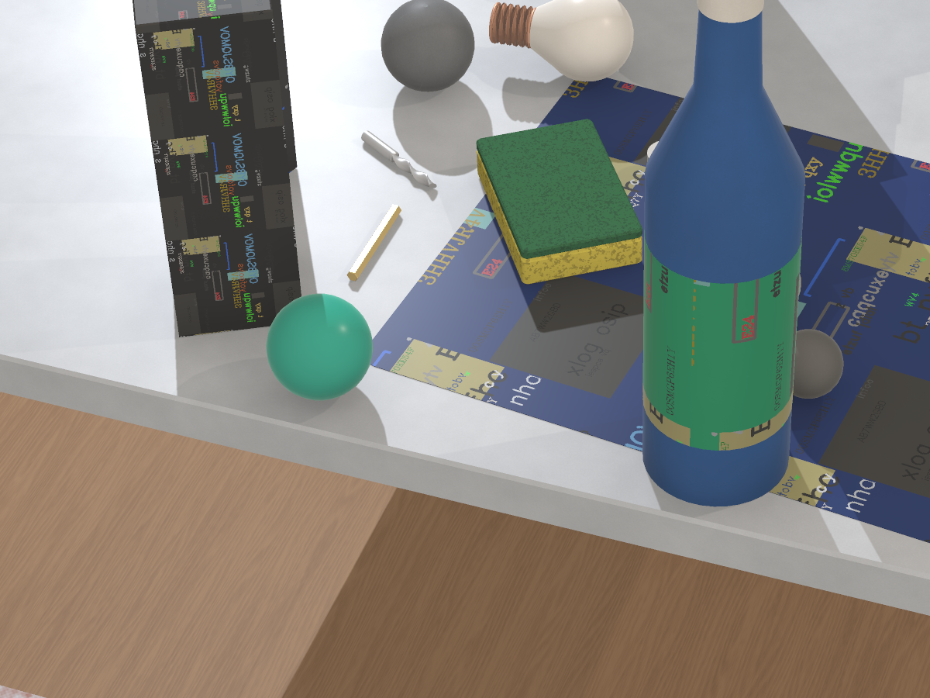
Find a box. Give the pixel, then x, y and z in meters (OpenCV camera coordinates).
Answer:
(219, 160), at (-0.128, -0.099, 1.440)

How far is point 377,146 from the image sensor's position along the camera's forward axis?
1629mm

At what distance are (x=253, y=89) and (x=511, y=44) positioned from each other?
30.6 cm

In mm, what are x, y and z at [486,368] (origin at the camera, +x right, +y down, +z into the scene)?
(12, 11, 1489)

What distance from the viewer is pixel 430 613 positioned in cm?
248.6

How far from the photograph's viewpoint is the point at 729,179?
127.4 cm

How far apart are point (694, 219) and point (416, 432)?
0.240 meters

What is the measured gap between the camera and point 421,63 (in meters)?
1.640

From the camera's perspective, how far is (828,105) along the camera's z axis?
165.2 centimetres

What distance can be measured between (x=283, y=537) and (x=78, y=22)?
906 mm

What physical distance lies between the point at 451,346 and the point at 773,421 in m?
0.208

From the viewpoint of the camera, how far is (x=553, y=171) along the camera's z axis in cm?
157.3

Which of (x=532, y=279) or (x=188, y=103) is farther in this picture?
(x=532, y=279)

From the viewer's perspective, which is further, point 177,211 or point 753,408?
point 177,211

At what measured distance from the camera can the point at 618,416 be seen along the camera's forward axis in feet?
4.783

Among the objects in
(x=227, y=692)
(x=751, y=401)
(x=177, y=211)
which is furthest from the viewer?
(x=227, y=692)

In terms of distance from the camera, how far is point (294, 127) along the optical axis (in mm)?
1655

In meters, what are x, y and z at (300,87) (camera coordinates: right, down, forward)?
(-0.101, -0.160, 1.685)
